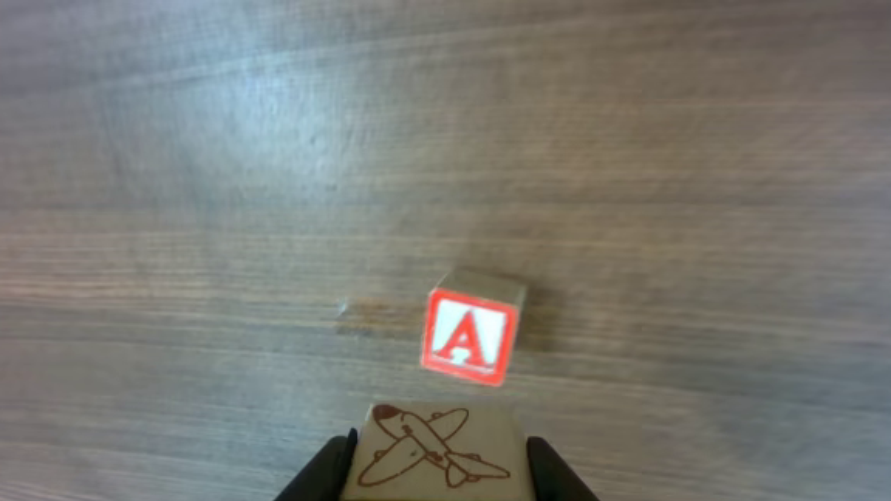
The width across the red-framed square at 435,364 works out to 3.0 cm.
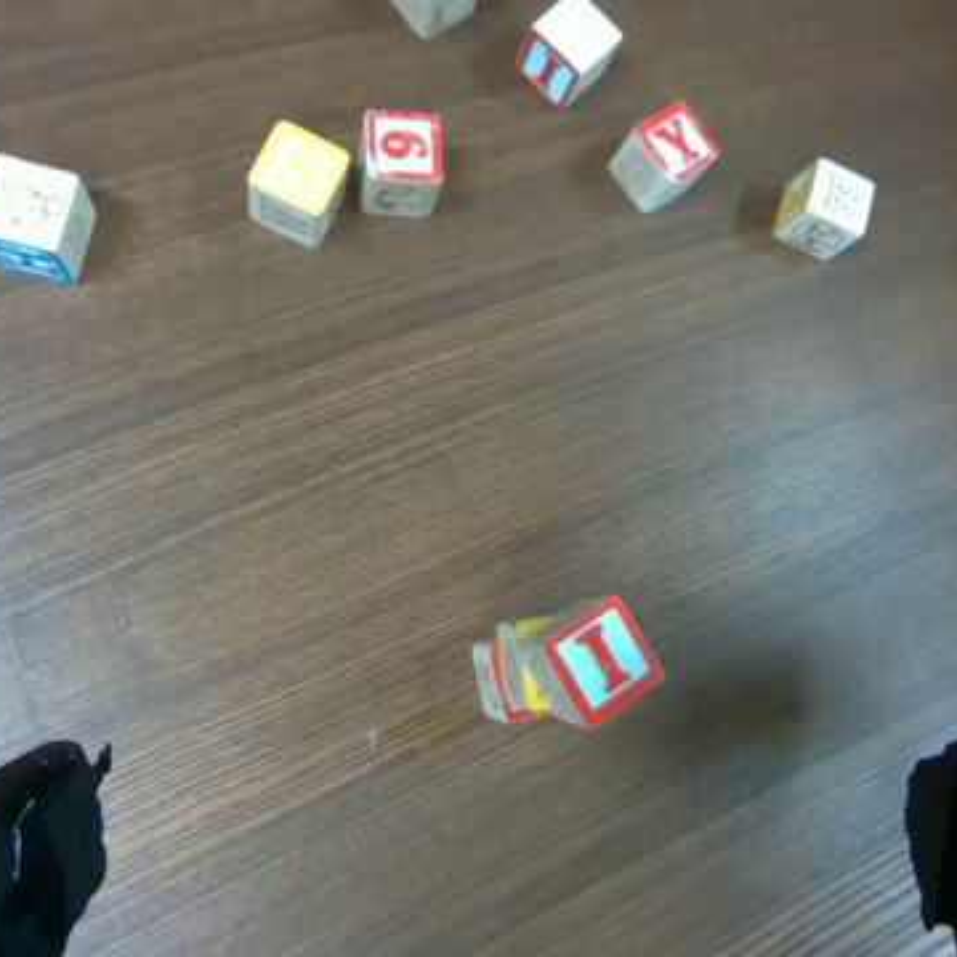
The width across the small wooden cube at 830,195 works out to 4.0 cm.
